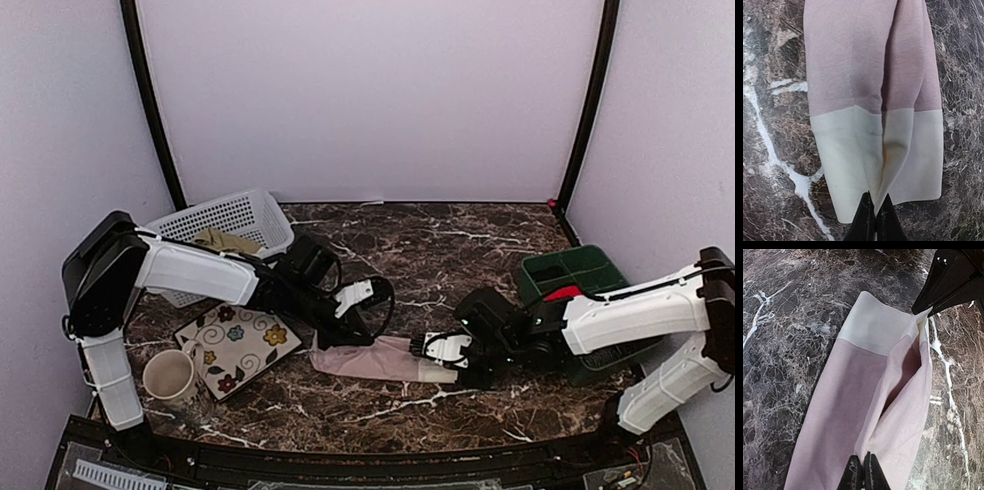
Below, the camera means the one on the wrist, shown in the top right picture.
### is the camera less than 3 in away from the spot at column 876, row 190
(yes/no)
No

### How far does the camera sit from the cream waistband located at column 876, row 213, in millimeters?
Close to 75 mm.

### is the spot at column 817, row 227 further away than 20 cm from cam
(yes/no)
No

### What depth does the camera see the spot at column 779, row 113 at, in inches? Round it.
4 in.

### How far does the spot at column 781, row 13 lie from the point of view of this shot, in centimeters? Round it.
10 cm or so.

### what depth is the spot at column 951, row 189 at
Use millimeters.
Approximately 145 mm.

